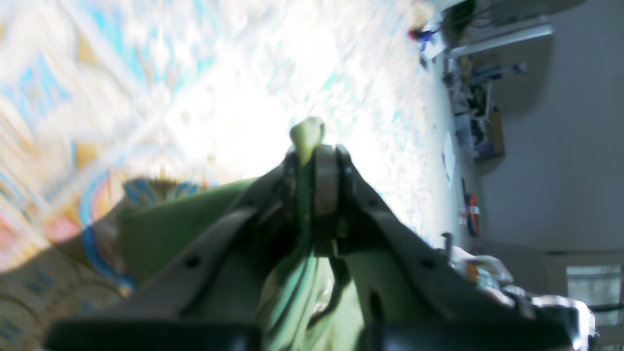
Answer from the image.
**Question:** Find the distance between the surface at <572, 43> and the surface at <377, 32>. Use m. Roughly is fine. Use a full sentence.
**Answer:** The distance of the surface at <572, 43> from the surface at <377, 32> is about 1.63 m.

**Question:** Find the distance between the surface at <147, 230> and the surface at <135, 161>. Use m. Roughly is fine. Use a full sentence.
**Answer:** The distance of the surface at <147, 230> from the surface at <135, 161> is about 0.05 m.

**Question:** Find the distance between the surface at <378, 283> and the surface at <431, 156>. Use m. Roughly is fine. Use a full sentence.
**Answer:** The distance of the surface at <378, 283> from the surface at <431, 156> is about 0.76 m.

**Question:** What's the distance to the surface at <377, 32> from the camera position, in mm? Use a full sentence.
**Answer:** Looking through the camera, the surface at <377, 32> is about 506 mm away.

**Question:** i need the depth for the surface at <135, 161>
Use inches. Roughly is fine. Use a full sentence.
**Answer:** From the lens, the surface at <135, 161> is about 6 in away.

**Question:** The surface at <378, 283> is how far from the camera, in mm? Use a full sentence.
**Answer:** The surface at <378, 283> sits 76 mm from the camera.

